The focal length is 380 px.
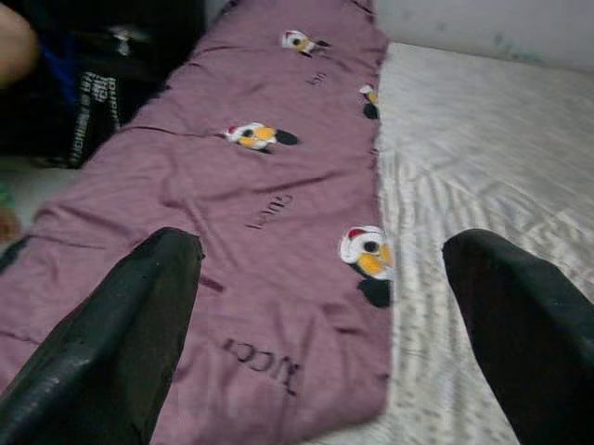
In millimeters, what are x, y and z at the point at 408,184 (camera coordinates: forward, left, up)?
(686, -200, 61)

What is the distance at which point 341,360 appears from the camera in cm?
36.2

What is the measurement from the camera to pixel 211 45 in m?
0.991

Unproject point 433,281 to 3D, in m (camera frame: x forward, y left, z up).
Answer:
(0.527, -0.189, -0.087)

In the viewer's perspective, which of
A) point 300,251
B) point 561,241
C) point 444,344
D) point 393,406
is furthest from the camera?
point 561,241

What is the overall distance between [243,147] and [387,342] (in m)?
0.414

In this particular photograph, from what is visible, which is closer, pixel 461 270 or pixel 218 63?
pixel 461 270

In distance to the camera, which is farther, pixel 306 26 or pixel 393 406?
pixel 306 26

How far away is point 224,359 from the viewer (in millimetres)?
337

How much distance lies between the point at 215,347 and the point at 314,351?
9.2cm

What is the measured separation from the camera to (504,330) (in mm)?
76

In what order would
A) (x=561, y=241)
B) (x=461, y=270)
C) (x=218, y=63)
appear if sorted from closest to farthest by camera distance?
1. (x=461, y=270)
2. (x=561, y=241)
3. (x=218, y=63)

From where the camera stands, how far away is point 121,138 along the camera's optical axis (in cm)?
69.5

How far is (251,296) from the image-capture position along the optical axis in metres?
0.411

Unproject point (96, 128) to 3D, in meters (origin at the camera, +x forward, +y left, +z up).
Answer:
(1.134, 0.604, 0.271)

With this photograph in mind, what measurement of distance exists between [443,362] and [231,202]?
1.160 feet

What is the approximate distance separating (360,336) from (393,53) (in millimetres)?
1022

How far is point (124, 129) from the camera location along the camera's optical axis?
729 millimetres

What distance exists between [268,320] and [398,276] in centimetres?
22.5

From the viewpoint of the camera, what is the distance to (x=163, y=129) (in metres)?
0.716

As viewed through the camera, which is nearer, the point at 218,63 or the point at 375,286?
the point at 375,286

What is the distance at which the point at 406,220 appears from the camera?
2.017 feet

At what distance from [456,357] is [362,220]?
221 millimetres
